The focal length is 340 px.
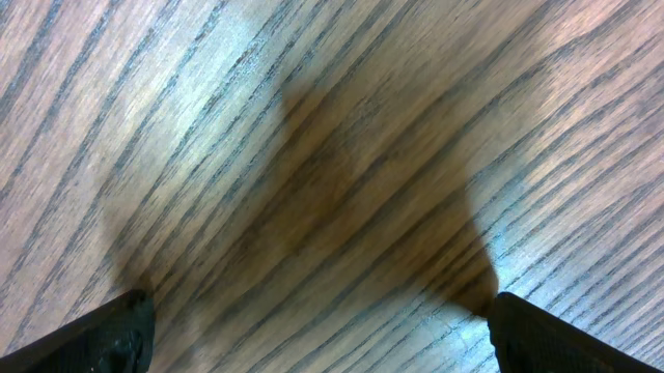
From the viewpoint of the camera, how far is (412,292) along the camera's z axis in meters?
0.095

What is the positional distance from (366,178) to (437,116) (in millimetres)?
23

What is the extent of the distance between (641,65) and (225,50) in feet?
0.324

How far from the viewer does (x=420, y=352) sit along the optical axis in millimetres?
101

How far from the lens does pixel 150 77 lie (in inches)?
3.13

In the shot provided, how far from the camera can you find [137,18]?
7.6cm

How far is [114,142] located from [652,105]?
13.3cm

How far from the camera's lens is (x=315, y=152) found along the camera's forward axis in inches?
3.32

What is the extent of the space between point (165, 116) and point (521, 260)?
102 mm

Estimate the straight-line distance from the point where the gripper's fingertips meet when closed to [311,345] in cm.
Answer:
1.5

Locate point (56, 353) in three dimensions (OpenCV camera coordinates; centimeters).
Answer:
(-5.0, 3.1, 6.1)

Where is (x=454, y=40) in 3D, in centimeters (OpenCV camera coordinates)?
(2.9, -3.4, 7.8)

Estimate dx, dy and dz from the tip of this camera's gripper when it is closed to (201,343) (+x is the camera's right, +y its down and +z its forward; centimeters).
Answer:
(-3.8, 1.2, 0.5)

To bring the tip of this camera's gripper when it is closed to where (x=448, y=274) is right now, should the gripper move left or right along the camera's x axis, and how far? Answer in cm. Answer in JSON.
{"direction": "right", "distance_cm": 3.4}

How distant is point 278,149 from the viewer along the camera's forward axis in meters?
0.084

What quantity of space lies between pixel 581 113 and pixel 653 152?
0.89 inches

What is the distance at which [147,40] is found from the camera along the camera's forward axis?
7.8 centimetres

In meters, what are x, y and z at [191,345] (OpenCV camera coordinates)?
(-0.041, 0.048, 0.100)

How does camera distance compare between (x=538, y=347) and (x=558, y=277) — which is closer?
(x=538, y=347)

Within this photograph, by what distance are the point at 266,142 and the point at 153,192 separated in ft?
0.107

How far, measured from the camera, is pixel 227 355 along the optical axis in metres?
0.101

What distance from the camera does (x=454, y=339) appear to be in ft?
0.328
